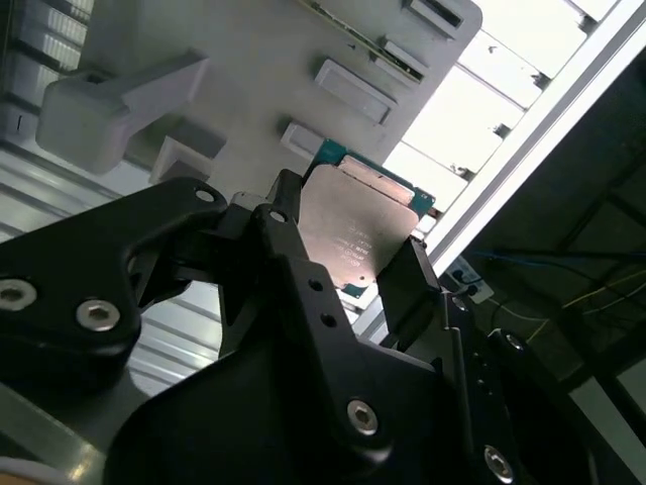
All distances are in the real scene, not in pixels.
As the crow flies, pixel (71, 259) to pixel (377, 368) is 6.3 centimetres.
Pixel (295, 281) and pixel (603, 268) are 153.0 centimetres apart.
Seen from the camera, of pixel (71, 259) and pixel (147, 207) the further one is pixel (147, 207).
